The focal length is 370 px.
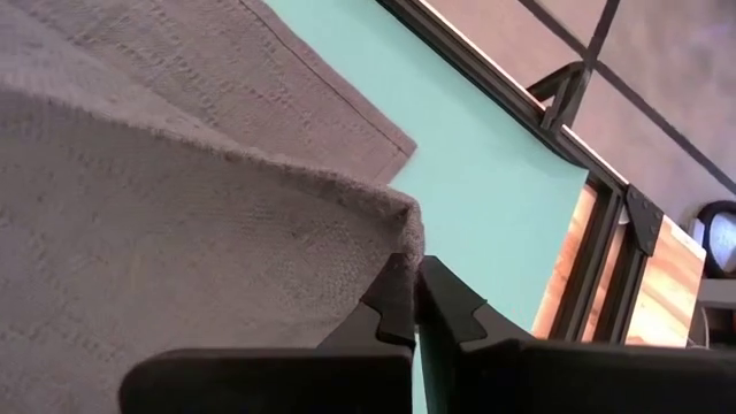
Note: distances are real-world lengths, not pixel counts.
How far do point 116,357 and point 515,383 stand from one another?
0.27 metres

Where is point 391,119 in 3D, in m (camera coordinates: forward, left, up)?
(0.333, -0.020, 0.080)

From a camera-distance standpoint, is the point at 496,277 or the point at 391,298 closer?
the point at 391,298

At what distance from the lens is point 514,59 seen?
4.457ft

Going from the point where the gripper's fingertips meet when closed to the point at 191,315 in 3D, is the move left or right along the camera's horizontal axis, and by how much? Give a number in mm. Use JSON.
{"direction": "left", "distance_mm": 126}

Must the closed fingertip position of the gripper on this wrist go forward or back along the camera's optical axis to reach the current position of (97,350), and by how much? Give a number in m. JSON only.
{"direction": "forward", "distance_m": 0.123}

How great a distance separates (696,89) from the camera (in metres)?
1.65

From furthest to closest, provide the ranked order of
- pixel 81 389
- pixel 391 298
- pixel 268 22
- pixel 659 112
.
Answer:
pixel 659 112 → pixel 268 22 → pixel 81 389 → pixel 391 298

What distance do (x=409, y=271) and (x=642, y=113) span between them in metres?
1.82

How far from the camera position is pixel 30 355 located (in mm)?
220

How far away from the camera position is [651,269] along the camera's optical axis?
0.40 m

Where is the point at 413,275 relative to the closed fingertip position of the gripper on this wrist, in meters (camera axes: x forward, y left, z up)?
(-0.020, 0.000, 0.003)

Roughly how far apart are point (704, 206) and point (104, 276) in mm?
2002

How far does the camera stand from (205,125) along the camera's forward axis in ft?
0.91

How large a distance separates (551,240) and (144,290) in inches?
13.62

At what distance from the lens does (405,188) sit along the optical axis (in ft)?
1.06

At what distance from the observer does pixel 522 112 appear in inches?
14.81

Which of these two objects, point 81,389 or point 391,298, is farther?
point 81,389

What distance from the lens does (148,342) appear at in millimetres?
240

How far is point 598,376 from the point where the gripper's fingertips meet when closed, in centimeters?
7.6

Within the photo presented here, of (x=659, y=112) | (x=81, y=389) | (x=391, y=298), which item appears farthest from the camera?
(x=659, y=112)

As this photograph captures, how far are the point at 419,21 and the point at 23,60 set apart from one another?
30.7 centimetres

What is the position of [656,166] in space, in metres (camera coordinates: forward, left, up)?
(1.462, -1.134, 0.168)

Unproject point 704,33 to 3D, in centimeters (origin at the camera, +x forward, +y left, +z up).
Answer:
(175.7, -158.7, 82.9)

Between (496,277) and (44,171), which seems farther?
(496,277)

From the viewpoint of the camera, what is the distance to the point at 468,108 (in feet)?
1.20

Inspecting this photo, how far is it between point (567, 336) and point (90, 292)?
15.01 inches
